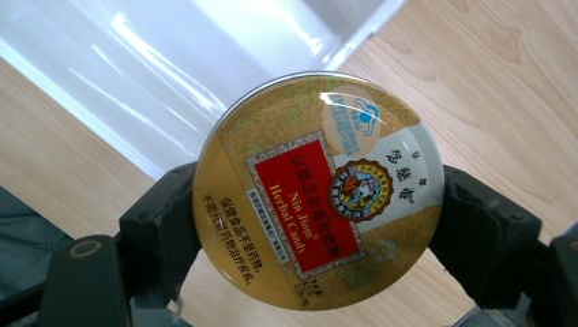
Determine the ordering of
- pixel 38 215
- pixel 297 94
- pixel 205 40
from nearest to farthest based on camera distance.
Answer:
pixel 297 94 → pixel 205 40 → pixel 38 215

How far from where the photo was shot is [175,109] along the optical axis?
267 millimetres

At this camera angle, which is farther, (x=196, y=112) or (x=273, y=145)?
(x=196, y=112)

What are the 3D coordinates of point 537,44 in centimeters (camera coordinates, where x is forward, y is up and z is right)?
(26.1, 10.5, 22.1)

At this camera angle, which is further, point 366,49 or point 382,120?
point 366,49

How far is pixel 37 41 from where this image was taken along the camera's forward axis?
0.253 metres

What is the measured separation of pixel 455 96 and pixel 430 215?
240 mm

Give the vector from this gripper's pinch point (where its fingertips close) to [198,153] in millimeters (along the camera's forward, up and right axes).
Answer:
(164, 16, -93)

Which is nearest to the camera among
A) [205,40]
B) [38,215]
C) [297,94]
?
[297,94]

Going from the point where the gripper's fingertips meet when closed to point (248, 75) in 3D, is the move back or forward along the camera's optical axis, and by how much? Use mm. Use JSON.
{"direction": "forward", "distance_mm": 149}

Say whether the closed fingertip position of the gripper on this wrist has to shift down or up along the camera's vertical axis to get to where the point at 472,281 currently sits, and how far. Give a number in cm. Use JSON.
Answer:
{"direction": "down", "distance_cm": 2.2}

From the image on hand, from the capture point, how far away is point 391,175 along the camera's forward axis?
70mm

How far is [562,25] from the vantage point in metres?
0.258

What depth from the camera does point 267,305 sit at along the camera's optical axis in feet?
1.031

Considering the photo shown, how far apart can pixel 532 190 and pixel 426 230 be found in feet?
0.980

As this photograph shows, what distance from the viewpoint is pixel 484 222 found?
0.066m

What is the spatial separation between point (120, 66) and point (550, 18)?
1.236ft

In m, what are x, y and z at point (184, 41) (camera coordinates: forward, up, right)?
(0.255, 0.105, -0.090)

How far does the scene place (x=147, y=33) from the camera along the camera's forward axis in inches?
9.95

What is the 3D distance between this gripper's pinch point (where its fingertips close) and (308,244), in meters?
0.041

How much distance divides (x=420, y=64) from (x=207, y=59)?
0.617 ft

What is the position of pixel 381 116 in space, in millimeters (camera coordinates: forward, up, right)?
(65, 10, 20)

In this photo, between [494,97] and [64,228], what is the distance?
431mm

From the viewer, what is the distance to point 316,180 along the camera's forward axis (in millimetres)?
69

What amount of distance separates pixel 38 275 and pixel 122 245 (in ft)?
1.736

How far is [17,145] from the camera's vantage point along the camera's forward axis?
0.274m
